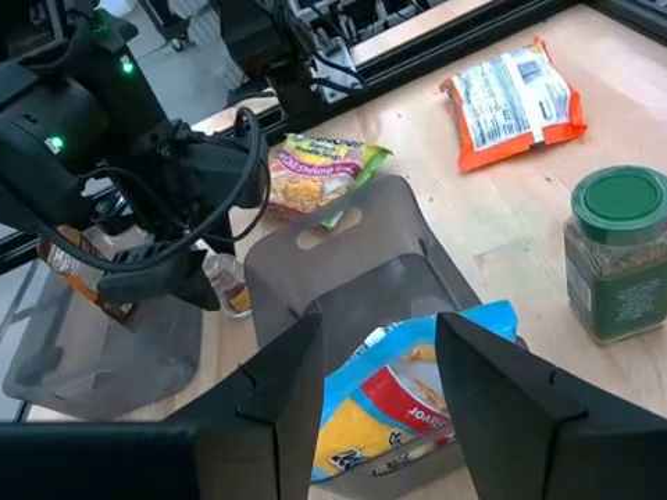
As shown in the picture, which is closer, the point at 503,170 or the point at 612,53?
the point at 503,170

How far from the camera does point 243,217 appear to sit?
0.533m

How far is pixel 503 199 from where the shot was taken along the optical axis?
0.390m

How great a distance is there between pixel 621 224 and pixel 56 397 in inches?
16.33

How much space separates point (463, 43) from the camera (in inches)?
22.09

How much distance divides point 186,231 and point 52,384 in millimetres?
170

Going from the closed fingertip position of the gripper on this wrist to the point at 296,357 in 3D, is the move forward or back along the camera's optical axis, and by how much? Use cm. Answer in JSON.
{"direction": "back", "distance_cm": 3.1}

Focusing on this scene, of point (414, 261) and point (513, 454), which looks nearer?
point (513, 454)

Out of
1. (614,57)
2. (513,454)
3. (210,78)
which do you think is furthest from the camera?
(210,78)

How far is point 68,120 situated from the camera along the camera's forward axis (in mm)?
239

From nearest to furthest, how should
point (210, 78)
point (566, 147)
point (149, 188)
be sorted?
point (149, 188), point (566, 147), point (210, 78)

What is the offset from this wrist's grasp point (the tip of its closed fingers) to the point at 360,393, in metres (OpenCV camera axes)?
(0.001, 0.044, 0.088)

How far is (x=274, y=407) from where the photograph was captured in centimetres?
6.1

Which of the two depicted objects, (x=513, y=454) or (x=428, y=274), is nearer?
(x=513, y=454)

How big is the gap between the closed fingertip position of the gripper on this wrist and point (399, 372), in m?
0.103

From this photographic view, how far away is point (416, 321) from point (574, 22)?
0.505m

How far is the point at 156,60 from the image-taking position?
398.3 cm

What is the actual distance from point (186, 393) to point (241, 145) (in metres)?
0.224

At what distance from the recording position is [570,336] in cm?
29.1

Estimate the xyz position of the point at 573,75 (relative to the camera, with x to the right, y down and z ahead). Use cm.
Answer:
(24.9, -18.1, 46.3)

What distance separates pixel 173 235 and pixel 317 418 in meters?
0.271

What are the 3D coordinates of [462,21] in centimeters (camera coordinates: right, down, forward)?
(16.9, -30.1, 58.9)

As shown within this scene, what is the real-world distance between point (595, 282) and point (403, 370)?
0.119 meters

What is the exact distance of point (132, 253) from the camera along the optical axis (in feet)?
0.996

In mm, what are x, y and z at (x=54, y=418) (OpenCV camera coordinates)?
(-275, 167, 440)

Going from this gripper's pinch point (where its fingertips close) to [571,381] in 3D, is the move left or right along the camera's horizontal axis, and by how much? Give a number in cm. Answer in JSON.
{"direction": "right", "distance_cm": 2.6}

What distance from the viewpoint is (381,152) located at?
0.465m
